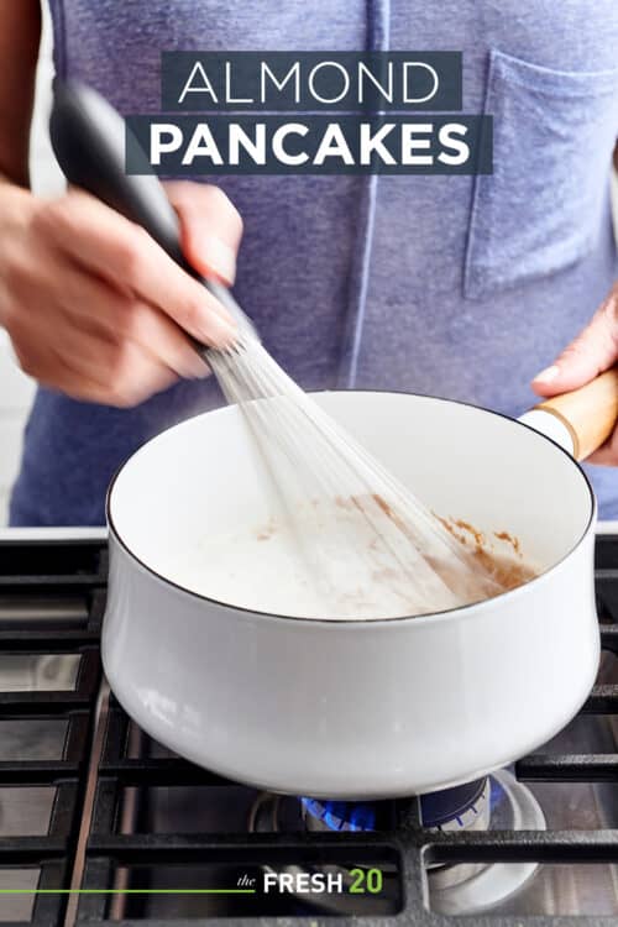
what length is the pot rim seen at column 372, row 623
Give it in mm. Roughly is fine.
around 159 millimeters
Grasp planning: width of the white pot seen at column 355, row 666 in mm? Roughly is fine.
around 172 millimeters
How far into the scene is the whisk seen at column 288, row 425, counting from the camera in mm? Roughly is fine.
around 748 millimeters
